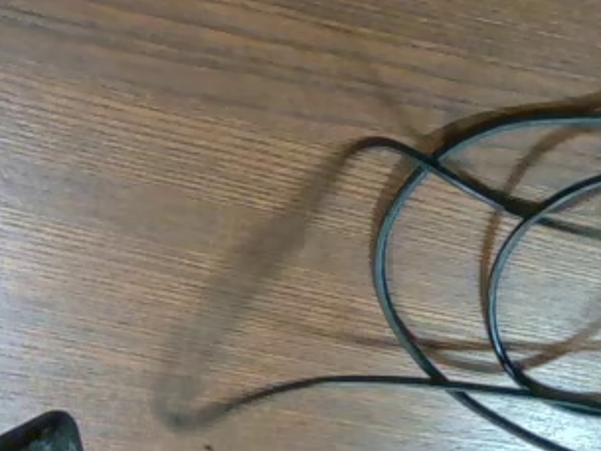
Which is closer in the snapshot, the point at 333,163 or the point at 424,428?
the point at 333,163

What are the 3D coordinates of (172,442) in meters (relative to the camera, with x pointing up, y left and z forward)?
(-0.084, 0.048, 0.258)

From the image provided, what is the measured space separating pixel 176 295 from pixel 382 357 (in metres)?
0.077

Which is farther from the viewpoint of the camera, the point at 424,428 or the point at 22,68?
the point at 424,428

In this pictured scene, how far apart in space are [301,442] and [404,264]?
0.086m

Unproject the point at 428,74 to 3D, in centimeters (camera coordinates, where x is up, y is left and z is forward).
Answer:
(4.7, -4.0, 19.6)

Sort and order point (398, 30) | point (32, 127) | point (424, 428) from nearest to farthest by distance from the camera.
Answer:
point (398, 30) < point (32, 127) < point (424, 428)

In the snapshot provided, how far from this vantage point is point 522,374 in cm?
23.7

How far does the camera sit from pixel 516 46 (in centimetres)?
19.1

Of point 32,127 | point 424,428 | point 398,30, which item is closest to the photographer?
point 398,30

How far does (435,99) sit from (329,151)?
38mm

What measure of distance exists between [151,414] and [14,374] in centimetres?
5.0

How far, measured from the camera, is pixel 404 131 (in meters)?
0.204

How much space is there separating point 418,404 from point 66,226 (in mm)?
141

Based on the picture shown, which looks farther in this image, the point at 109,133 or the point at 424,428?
the point at 424,428

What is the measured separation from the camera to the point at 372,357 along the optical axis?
238mm

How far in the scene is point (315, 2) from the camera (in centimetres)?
19.1

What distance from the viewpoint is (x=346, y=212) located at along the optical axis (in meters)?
0.216

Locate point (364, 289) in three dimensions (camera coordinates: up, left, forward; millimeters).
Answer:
(-23, -23, 227)

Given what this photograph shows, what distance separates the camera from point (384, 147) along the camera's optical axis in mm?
206

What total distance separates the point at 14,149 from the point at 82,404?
3.86 inches

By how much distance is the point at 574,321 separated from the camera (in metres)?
0.227

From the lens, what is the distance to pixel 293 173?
21.2cm
